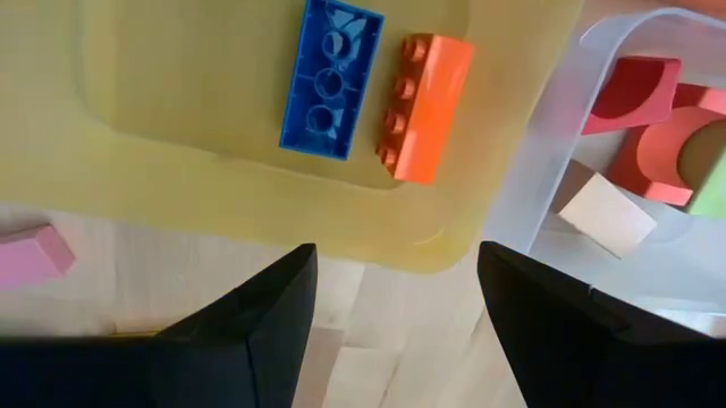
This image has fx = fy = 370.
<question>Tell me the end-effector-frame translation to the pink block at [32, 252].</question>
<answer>173 millimeters left, 29 millimeters down and 64 millimeters forward.</answer>
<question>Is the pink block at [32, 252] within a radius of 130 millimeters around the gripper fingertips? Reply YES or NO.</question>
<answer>NO.</answer>
